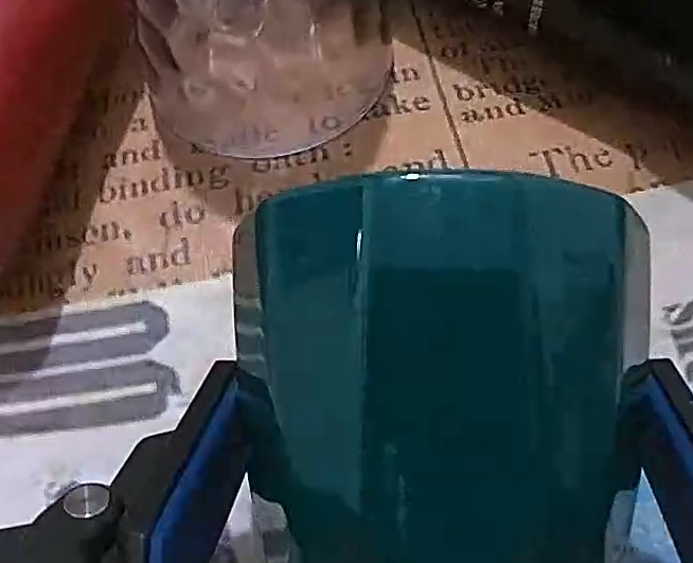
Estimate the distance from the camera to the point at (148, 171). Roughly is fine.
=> 17 cm.
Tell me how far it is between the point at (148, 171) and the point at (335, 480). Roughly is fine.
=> 11 cm.
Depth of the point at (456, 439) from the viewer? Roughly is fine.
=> 9 cm.
